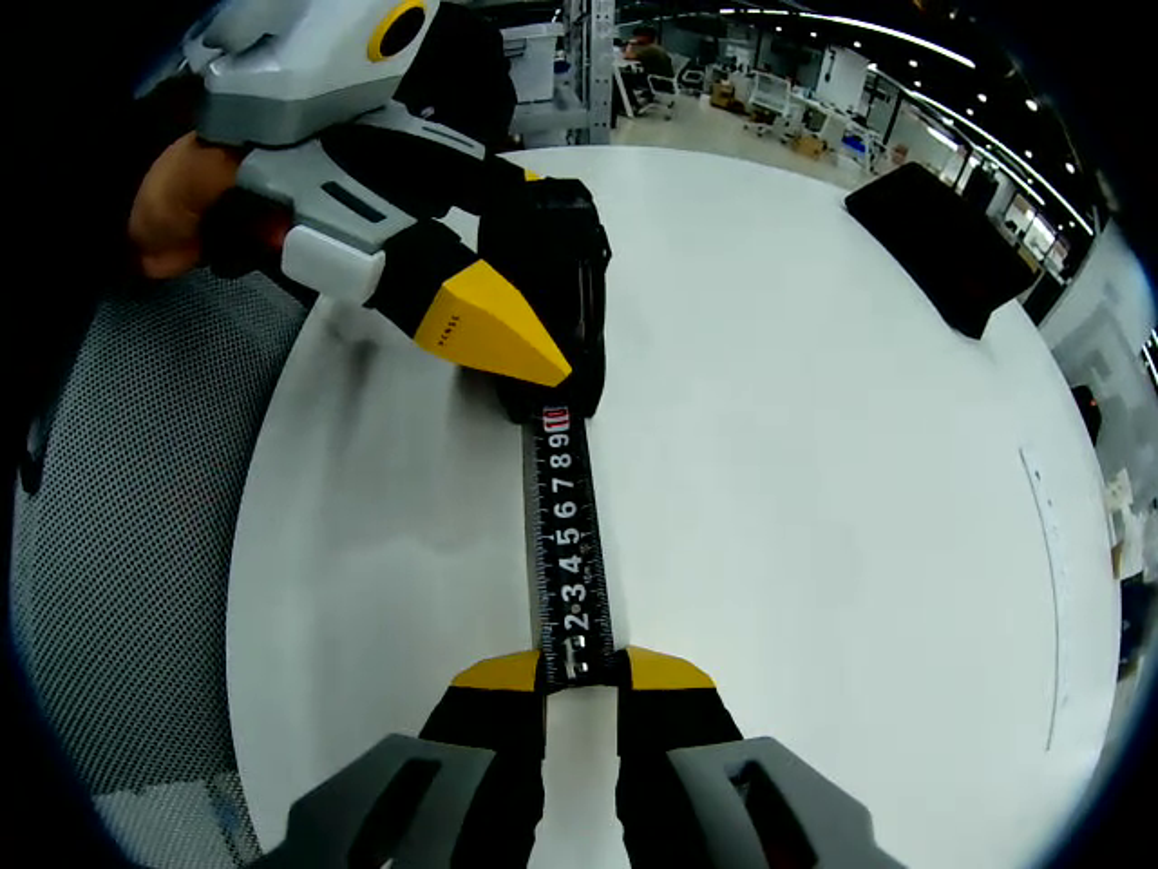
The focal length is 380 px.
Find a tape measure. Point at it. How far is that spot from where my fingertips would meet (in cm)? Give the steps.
Where the fingertips would meet: pixel (595, 634), depth ≈ 12.5 cm
Tape measure: pixel (576, 643), depth ≈ 10.7 cm
Forward = object depth - fingertip depth = 10.7 - 12.5 = -1.8 cm
Right of the fingertips ≈ -0.6 cm
Down from the fingertips ≈ -0.6 cm
Straight-line distance = √(forward² + right² + down²) = √((-1.8)² + (-0.6)² + (-0.6)²) = 2.0 cm
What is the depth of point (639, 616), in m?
0.134
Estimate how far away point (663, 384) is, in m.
0.180
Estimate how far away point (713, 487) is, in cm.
15.6
